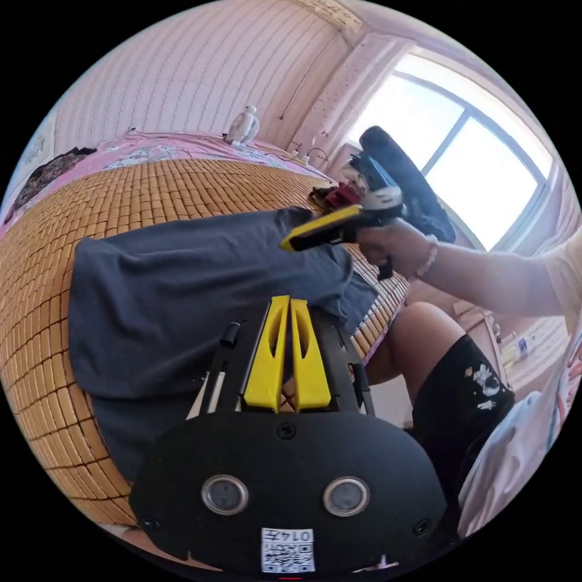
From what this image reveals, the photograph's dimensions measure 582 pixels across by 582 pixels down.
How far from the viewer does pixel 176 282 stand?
0.734ft

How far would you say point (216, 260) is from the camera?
11.03 inches

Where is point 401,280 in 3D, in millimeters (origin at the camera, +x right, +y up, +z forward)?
(421, 62, 589)

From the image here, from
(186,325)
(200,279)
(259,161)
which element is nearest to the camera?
(186,325)

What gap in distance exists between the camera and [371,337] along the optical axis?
33.2 centimetres

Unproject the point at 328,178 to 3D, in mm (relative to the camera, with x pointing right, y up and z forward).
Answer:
(308, 1053, 1293)

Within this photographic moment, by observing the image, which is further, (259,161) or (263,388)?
(259,161)

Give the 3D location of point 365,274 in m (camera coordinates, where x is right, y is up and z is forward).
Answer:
(0.214, 0.065, 0.478)

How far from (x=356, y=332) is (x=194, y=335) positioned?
0.922 ft

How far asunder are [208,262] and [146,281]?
11.0 centimetres

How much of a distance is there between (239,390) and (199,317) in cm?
18.3

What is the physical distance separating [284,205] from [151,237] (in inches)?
17.19

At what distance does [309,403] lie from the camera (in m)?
0.060

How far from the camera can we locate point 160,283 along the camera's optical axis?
211mm

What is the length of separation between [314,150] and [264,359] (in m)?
2.511

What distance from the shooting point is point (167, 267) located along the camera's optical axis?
230 millimetres

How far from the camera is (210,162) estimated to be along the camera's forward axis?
585 millimetres

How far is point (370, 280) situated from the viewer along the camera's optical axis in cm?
47.1

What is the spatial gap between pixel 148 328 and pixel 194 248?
0.168 metres

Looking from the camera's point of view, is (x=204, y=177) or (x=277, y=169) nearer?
(x=204, y=177)

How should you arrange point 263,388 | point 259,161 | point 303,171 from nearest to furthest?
point 263,388 → point 259,161 → point 303,171

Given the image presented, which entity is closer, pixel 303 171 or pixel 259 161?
pixel 259 161

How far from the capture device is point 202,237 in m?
0.301
